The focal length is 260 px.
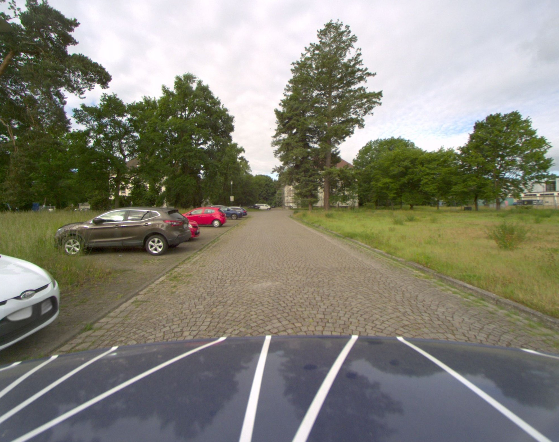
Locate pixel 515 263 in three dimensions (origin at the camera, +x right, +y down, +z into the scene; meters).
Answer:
(6.21, 1.12, 7.12)

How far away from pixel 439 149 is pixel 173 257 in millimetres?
44621

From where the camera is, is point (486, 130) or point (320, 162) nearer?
point (486, 130)

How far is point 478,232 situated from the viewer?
44.8ft

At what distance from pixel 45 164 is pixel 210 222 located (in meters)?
43.9

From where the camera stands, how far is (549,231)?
45.8ft

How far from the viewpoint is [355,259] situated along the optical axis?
8.23 m

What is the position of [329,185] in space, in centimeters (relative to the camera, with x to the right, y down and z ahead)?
(762, -554, 4036)

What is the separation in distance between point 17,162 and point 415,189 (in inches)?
2065

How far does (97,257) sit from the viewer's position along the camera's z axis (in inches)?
336

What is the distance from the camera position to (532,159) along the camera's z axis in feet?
85.6

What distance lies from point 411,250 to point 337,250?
2.39 meters

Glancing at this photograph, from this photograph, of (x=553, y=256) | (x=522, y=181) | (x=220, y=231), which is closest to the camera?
(x=553, y=256)

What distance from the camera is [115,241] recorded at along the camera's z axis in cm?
801

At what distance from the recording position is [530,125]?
27.3 metres

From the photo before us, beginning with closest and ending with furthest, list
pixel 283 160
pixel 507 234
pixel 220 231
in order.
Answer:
pixel 507 234 < pixel 220 231 < pixel 283 160

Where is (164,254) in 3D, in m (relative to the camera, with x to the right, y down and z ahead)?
(-3.77, 1.07, 8.21)

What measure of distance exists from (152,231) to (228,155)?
4239 centimetres

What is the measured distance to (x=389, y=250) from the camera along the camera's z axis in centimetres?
874

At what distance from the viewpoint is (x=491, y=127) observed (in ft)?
95.7

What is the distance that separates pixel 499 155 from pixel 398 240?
30.1 meters

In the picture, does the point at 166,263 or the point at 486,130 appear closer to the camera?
the point at 166,263

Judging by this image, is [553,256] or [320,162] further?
[320,162]
